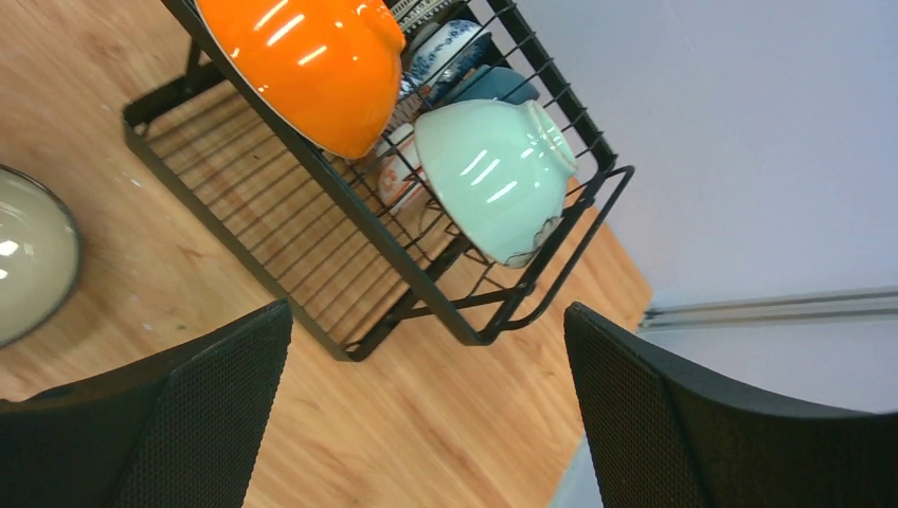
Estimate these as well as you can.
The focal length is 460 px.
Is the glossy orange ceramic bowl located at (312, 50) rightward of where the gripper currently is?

No

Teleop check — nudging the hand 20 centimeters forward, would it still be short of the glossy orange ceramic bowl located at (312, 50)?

No

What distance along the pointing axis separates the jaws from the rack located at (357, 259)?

Approximately 233 millimeters

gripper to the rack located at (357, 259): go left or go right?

Left

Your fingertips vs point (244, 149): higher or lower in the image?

Lower

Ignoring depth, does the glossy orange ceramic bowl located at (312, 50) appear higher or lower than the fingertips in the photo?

Higher

